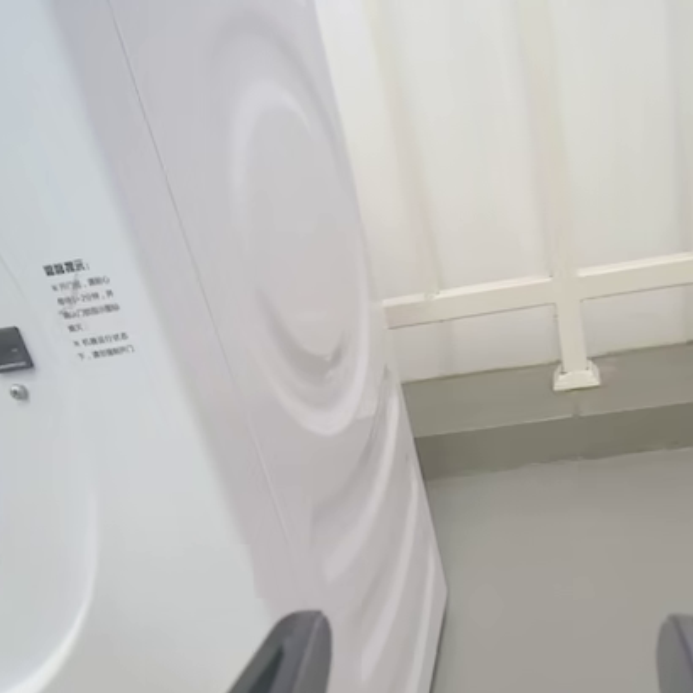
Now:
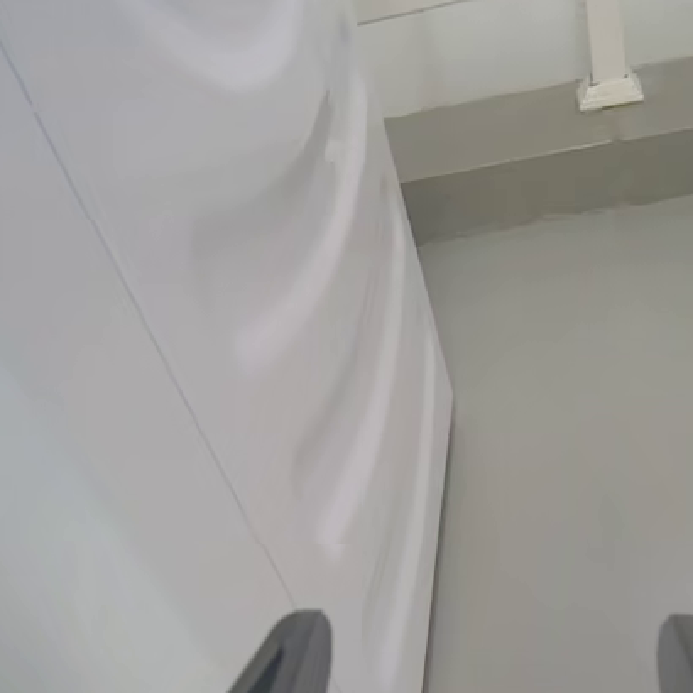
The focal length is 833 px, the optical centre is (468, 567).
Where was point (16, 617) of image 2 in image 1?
[212, 687]
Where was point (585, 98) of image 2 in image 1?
[557, 382]
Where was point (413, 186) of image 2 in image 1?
[424, 440]
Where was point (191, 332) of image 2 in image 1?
[306, 555]
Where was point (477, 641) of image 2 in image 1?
out of view
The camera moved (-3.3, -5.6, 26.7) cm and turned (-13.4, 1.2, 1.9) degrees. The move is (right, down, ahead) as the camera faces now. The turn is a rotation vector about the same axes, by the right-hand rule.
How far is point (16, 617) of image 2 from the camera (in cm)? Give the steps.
Match in image 1: (212, 687)
Lens distortion: small
Corrected for the turn = (212, 687) rotated by (13.4, -1.2, -1.9) degrees = (196, 500)
Shift in x = 196 − 16 = 180 px
Pixels from centre = 196 − 468 = -272 px
Depth = (focal length × move right − pixels from centre × move ahead) ÷ shift = (833 × (-3.3) − (-272) × 26.7) ÷ 180 = (-2748.9 − (-7262.4)) ÷ 180 = 4513.5 ÷ 180 = 25.1 cm
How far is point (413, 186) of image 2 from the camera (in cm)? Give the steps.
Match in image 1: (424, 440)
Lens distortion: small
Corrected for the turn = (424, 440) rotated by (13.4, -1.2, -1.9) degrees = (395, 231)
Shift in y = 231 − 186 = 45 px
Pixels from centre = 231 − 567 = -336 px
Depth = (focal length × move down − pixels from centre × move ahead) ÷ shift = (833 × (-5.6) − (-336) × 26.7) ÷ 45 = (-4664.8 − (-8971.2)) ÷ 45 = 4306.4 ÷ 45 = 95.7 cm
